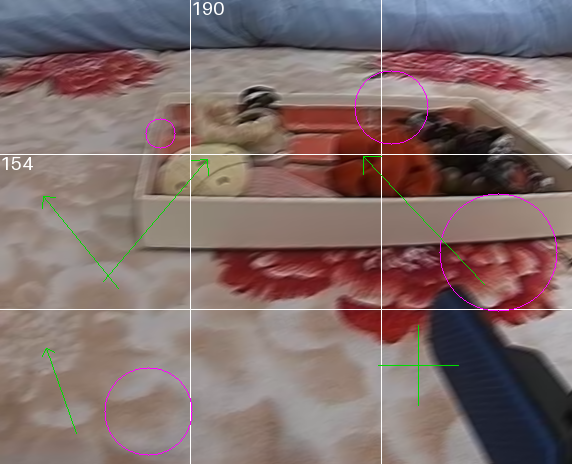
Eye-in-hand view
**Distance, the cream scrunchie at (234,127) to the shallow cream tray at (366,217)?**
Approx. 10.7 cm

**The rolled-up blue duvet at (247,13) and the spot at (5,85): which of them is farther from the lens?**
The rolled-up blue duvet at (247,13)

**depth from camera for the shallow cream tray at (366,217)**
Approx. 33.0 cm

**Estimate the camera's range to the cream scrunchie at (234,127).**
Approx. 35.7 cm

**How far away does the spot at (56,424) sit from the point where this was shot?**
Approx. 20.1 cm

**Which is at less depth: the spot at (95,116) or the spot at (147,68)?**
The spot at (95,116)

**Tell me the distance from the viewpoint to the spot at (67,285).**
Approx. 28.7 cm

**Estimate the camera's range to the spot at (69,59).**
Approx. 78.6 cm

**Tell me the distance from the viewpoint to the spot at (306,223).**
Approx. 32.7 cm

